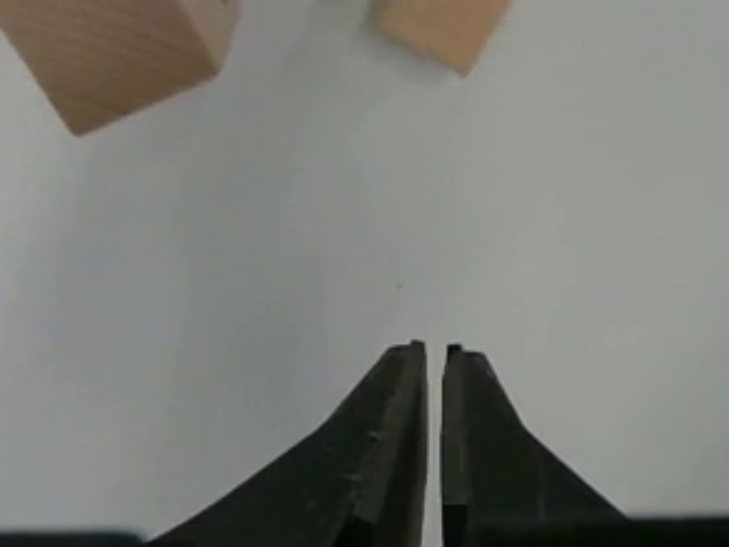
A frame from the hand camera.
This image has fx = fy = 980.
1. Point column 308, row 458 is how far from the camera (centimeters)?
10.1 cm.
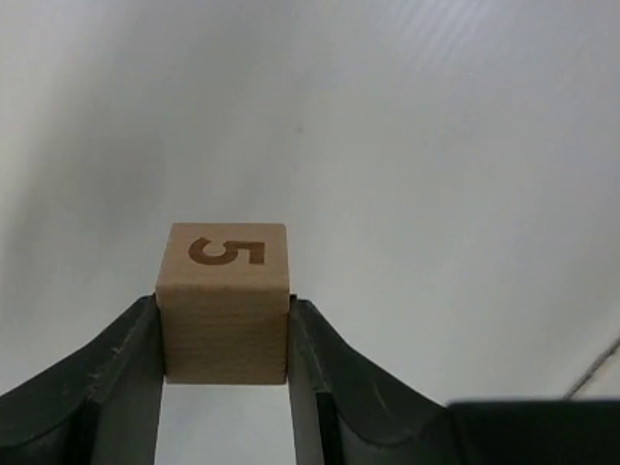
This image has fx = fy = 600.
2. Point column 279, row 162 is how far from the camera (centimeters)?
22.4 cm.
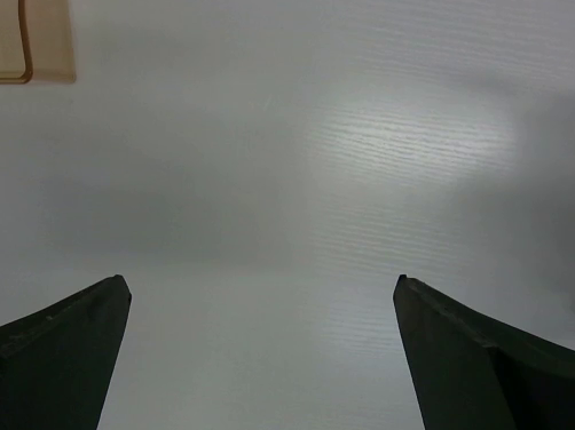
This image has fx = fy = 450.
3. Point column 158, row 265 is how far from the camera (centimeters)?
30.8 cm.
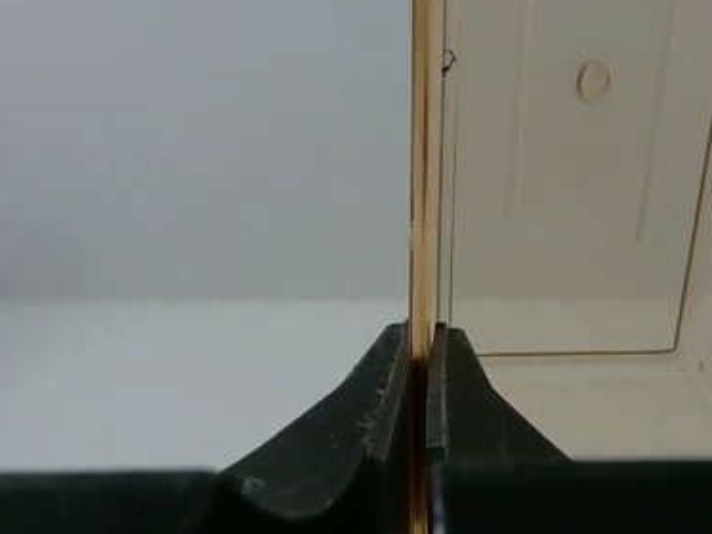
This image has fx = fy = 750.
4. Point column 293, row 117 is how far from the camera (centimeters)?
72.2 cm.
